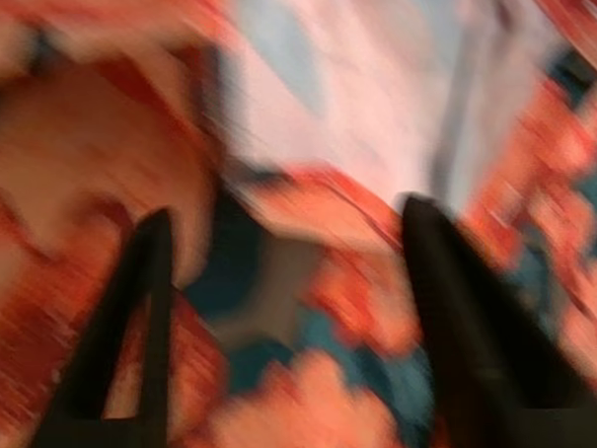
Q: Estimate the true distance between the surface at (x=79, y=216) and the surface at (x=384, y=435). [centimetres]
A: ~14.5 cm
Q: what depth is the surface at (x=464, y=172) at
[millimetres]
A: Looks like 295 mm.
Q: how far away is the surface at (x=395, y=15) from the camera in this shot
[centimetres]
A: Roughly 28.7 cm.
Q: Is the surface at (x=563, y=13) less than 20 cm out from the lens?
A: nope
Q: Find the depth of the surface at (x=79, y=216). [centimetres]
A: Maybe 16.2 cm.
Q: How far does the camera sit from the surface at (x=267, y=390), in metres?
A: Roughly 0.212 m from the viewpoint.
